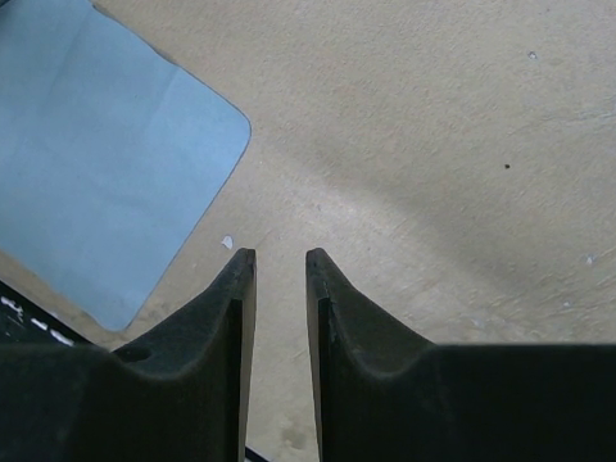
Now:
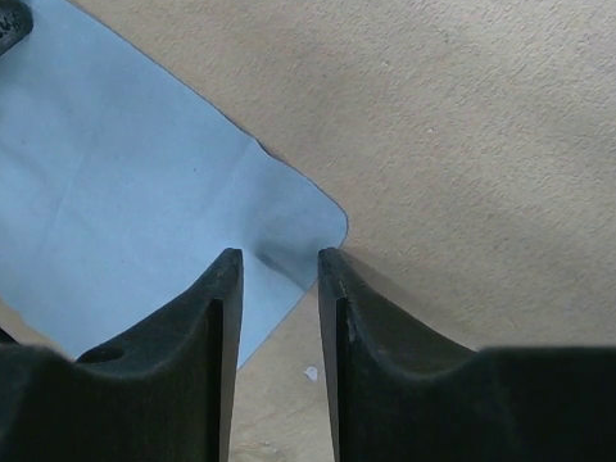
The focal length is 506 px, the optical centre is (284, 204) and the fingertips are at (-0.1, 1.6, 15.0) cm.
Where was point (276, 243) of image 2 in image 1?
[197, 145]
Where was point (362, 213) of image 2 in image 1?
[251, 103]
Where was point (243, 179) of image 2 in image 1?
[168, 93]
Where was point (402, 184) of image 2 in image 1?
[275, 76]
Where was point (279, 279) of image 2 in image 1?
[202, 174]
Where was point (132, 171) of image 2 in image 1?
[87, 99]
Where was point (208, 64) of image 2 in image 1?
[133, 3]
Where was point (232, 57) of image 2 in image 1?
out of view
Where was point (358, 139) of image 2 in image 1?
[242, 46]
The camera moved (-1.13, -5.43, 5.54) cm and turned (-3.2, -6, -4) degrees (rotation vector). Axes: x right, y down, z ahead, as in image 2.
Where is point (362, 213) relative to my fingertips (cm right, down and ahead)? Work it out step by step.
Same point in image 1: (251, 103)
Lens distortion: small
Corrected for the turn = (251, 103) rotated by (3.2, 6, 4) degrees = (312, 73)
Shift in y = 73 - 213 = -140 px
Pixels from centre = 73 - 204 = -131 px
Depth = (focal length * move down - pixels from centre * move ahead) / shift = (506 * (-5.43) - (-131) * 5.54) / (-140) = (-2747.58 - (-725.74)) / (-140) = -2021.84 / (-140) = 14.4 cm
Right of the camera = (x - centre x) * depth / focal length = (362 - 284) * 14.4 / 506 = 2.2 cm
Down from the camera = (y - centre y) * depth / focal length = (213 - 204) * 14.4 / 506 = 0.3 cm
From the fingertips = (right, down, depth) - fingertips = (2.2, 0.3, 14.4) - (-0.1, 1.6, 15.0) = (2.3, -1.3, -0.6) cm
Between the fingers? maybe
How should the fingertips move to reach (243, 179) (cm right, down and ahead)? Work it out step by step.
Same point in image 1: (168, 93)
Lens distortion: small
Corrected for the turn = (168, 93) rotated by (3.2, 6, 4) degrees = (230, 59)
Shift in y = 59 - 179 = -120 px
Pixels from centre = 59 - 204 = -145 px
Depth = (focal length * move down - pixels from centre * move ahead) / shift = (506 * (-5.43) - (-145) * 5.54) / (-120) = (-2747.58 - (-803.3)) / (-120) = -1944.28 / (-120) = 16.2 cm
Right of the camera = (x - centre x) * depth / focal length = (243 - 284) * 16.2 / 506 = -1.3 cm
Down from the camera = (y - centre y) * depth / focal length = (179 - 204) * 16.2 / 506 = -0.8 cm
From the fingertips = (right, down, depth) - fingertips = (-1.3, -0.8, 16.2) - (-0.1, 1.6, 15.0) = (-1.2, -2.4, 1.2) cm
Between the fingers? no
